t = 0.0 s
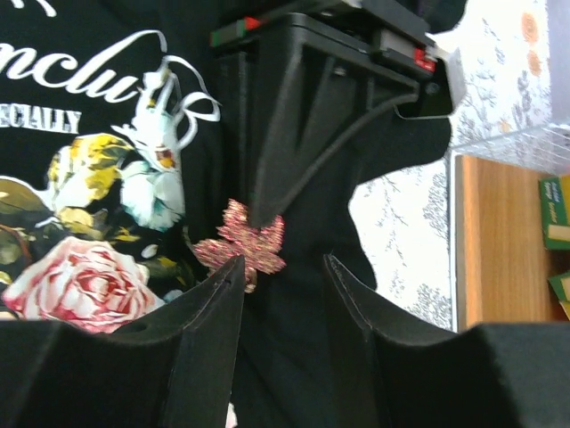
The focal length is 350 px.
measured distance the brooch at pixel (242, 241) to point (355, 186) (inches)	3.9
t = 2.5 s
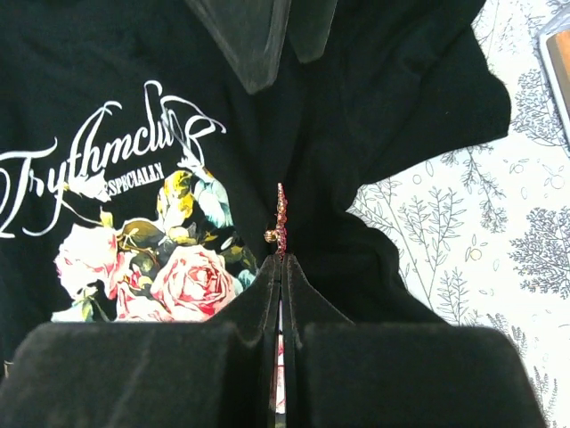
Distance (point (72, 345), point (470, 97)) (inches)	9.8
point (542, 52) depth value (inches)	9.1
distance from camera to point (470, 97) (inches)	8.7
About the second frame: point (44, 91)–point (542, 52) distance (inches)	13.8
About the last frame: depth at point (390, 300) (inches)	8.3
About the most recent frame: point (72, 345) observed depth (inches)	1.3
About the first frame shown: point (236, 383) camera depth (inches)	7.7
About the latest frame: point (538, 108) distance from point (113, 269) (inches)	12.1
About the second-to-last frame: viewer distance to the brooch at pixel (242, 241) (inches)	6.2
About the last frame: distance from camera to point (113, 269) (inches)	9.6
